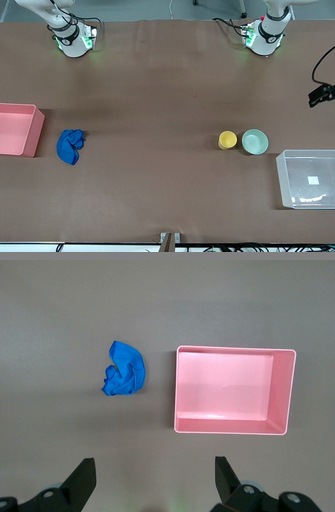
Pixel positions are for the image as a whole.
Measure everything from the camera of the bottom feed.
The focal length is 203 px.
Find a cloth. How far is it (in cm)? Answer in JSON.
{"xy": [124, 375], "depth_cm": 60.5}
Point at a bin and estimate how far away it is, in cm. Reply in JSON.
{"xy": [230, 389], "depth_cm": 65.3}
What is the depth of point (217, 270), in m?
0.602
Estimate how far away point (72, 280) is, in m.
0.607
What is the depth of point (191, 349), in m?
0.598
